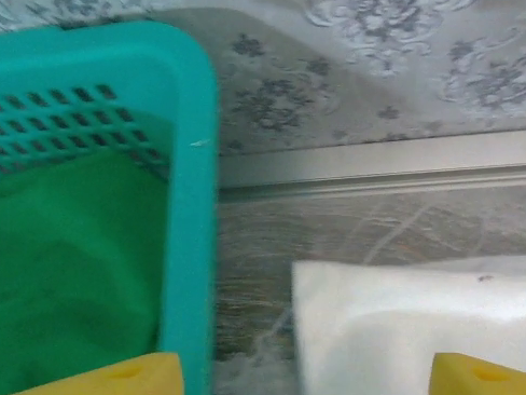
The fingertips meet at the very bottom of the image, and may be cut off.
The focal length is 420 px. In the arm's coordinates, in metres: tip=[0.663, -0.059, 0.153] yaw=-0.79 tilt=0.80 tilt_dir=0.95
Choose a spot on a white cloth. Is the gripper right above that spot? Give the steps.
White cloth: pixel (372, 324)
Spot straight below the gripper: (348, 371)
Error right in the picture ≈ 0.012 m
Error up in the picture ≈ 0.022 m
Picture right, in the arm's axes = (cos(yaw), sin(yaw)) = (cos(-0.79), sin(-0.79)) = (0.704, -0.710)
Picture up, in the arm's axes = (-sin(yaw), cos(yaw)) = (0.710, 0.704)
Move = error right · picture right + error up · picture up = 0.012 · (0.704, -0.710) + 0.022 · (0.710, 0.704) = (0.024, 0.007) m
Target = tip + move = (0.663, -0.059) + (0.024, 0.007) = (0.687, -0.052) m
Distance to move = √(0.024² + 0.007²) = 0.025 m
Lined up (within 0.02 m)? 0.025 ≥ 0.02, so no
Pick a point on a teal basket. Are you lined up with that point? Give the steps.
Teal basket: pixel (46, 95)
Spot straight below the gripper: (348, 371)
Error right in the picture ≈ -0.111 m
Error up in the picture ≈ 0.104 m
Picture right, in the arm's axes = (cos(yaw), sin(yaw)) = (cos(-0.79), sin(-0.79)) = (0.704, -0.710)
Picture up, in the arm's axes = (-sin(yaw), cos(yaw)) = (0.710, 0.704)
Move = error right · picture right + error up · picture up = -0.111 · (0.704, -0.710) + 0.104 · (0.710, 0.704) = (-0.004, 0.152) m
Target = tip + move = (0.663, -0.059) + (-0.004, 0.152) = (0.659, 0.093) m
Distance to move = √((-0.004)² + 0.152²) = 0.152 m
Lined up (within 0.02 m)? 0.152 ≥ 0.02, so no
